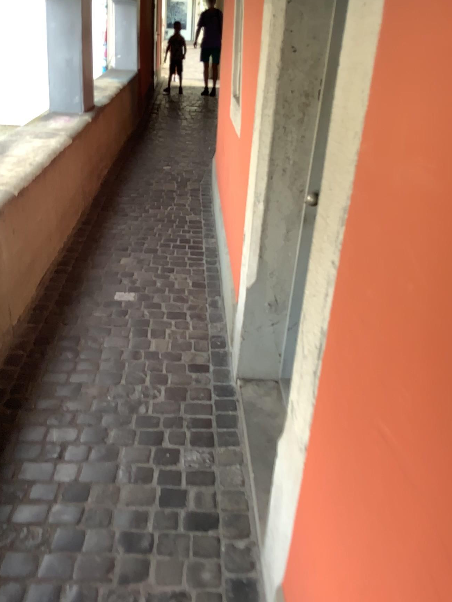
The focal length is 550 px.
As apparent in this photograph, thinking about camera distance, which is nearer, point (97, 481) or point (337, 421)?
point (337, 421)

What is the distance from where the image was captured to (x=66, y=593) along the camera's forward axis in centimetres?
151

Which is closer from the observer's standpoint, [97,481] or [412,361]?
[412,361]

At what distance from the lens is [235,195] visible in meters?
2.96

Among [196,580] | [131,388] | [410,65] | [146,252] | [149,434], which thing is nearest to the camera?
[410,65]

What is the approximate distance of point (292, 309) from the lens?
2.20m

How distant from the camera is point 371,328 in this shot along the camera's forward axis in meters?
0.73

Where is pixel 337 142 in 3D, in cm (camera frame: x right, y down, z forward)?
(20, -28, 97)

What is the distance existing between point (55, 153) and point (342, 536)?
2908mm

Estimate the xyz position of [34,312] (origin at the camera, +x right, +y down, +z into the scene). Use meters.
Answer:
(-0.98, 0.06, 2.81)

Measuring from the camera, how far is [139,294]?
304cm

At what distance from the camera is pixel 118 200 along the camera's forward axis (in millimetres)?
4437

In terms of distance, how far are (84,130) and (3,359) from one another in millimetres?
2198

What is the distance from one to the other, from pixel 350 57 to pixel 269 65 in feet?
3.37

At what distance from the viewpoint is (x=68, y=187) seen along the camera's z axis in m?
3.55

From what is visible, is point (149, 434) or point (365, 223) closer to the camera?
point (365, 223)

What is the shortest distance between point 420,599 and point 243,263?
195 centimetres

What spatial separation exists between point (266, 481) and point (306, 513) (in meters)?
0.81

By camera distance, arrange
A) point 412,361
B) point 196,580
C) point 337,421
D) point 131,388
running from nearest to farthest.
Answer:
point 412,361, point 337,421, point 196,580, point 131,388

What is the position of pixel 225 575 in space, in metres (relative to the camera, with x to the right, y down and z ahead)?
(0.00, 0.79, 1.60)

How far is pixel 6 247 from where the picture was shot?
2403mm

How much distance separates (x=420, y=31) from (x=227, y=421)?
5.80 ft

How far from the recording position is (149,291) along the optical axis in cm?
307
